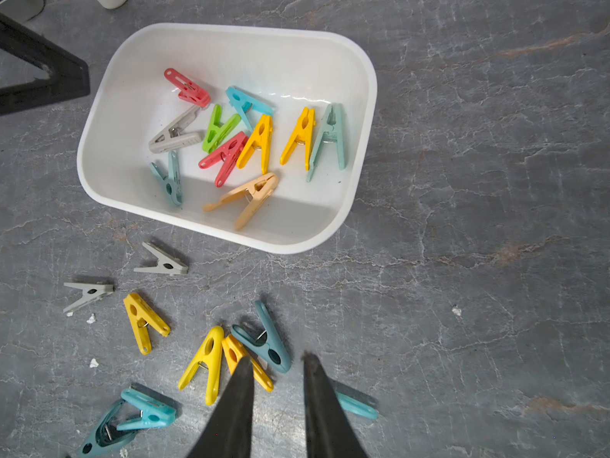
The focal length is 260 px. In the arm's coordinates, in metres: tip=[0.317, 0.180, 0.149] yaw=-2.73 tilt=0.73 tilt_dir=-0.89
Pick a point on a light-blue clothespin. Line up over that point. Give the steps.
Light-blue clothespin: pixel (268, 348)
Going straight down, the gripper lands at: (311, 327)
Offset right in the picture: about -0.034 m
Offset up in the picture: about -0.015 m
Picture right, in the arm's axes = (cos(yaw), sin(yaw)) = (cos(-2.73), sin(-2.73)) = (-0.916, -0.400)
Picture up, in the arm's axes = (-sin(yaw), cos(yaw)) = (0.400, -0.916)
Move = offset right * picture right + offset up * picture up = -0.034 * (-0.916, -0.400) + (-0.015) * (0.400, -0.916) = (0.025, 0.027) m
Goal = tip + move = (0.317, 0.180) + (0.025, 0.027) = (0.342, 0.207) m
Distance to move = sqrt(0.025^2 + 0.027^2) = 0.037 m
Lined up to begin with (within 0.02 m)? 0.037 >= 0.02, so no
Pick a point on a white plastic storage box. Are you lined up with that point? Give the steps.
White plastic storage box: pixel (297, 68)
Going straight down, the gripper lands at: (311, 327)
Offset right in the picture: about -0.002 m
Offset up in the picture: about 0.207 m
Picture right, in the arm's axes = (cos(yaw), sin(yaw)) = (cos(-2.73), sin(-2.73)) = (-0.916, -0.400)
Picture up, in the arm's axes = (-sin(yaw), cos(yaw)) = (0.400, -0.916)
Move = offset right * picture right + offset up * picture up = -0.002 * (-0.916, -0.400) + 0.207 * (0.400, -0.916) = (0.085, -0.189) m
Goal = tip + move = (0.317, 0.180) + (0.085, -0.189) = (0.402, -0.009) m
Distance to move = sqrt(0.085^2 + (-0.189)^2) = 0.207 m
Lined up (within 0.02 m)? 0.207 >= 0.02, so no
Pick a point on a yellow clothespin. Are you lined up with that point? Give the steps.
Yellow clothespin: pixel (209, 351)
Going straight down, the gripper lands at: (311, 327)
Offset right in the picture: about -0.090 m
Offset up in the picture: about -0.021 m
Picture right, in the arm's axes = (cos(yaw), sin(yaw)) = (cos(-2.73), sin(-2.73)) = (-0.916, -0.400)
Picture up, in the arm's axes = (-sin(yaw), cos(yaw)) = (0.400, -0.916)
Move = offset right * picture right + offset up * picture up = -0.090 * (-0.916, -0.400) + (-0.021) * (0.400, -0.916) = (0.074, 0.055) m
Goal = tip + move = (0.317, 0.180) + (0.074, 0.055) = (0.391, 0.235) m
Distance to move = sqrt(0.074^2 + 0.055^2) = 0.092 m
Lined up (within 0.02 m)? 0.092 >= 0.02, so no
